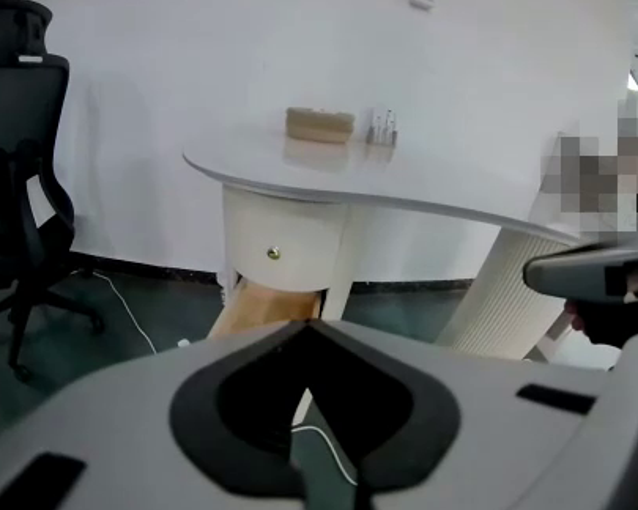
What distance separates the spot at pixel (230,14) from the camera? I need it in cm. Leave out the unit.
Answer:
47.0
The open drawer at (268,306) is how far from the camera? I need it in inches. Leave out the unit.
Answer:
27.0
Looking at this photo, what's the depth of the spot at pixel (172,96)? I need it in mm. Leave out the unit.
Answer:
596
